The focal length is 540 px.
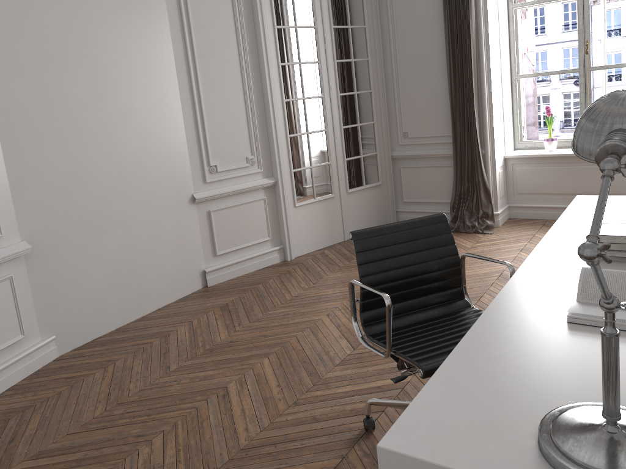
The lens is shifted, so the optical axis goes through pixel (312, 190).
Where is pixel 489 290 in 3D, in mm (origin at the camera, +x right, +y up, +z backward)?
(1271, -721, -3882)

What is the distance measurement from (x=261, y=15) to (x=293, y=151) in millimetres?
1260

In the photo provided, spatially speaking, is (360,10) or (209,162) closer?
(209,162)

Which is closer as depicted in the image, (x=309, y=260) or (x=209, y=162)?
(x=209, y=162)

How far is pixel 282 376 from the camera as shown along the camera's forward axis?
3.00m

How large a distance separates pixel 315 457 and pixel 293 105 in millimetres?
3432

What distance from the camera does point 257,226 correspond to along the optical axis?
498cm

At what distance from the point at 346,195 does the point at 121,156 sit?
2.43 m

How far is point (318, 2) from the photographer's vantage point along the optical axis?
5.23 metres

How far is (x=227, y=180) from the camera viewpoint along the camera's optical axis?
4756 mm

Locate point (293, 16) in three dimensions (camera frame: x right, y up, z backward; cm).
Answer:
(-18, 163, -505)

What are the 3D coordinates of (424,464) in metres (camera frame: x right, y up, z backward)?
(0.23, -0.56, -1.10)

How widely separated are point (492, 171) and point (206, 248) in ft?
9.64

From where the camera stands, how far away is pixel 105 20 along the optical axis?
3.85 meters

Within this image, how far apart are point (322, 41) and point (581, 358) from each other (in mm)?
4354

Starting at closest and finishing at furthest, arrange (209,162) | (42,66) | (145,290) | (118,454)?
(118,454) → (42,66) → (145,290) → (209,162)

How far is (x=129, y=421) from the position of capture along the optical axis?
272 centimetres

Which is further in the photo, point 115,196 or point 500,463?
point 115,196

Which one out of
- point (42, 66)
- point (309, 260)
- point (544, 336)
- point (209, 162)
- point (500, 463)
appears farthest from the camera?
point (309, 260)

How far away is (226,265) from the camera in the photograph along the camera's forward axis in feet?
15.6

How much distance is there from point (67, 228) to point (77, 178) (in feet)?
1.13

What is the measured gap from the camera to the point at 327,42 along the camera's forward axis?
17.5ft

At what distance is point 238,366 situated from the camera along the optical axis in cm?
317
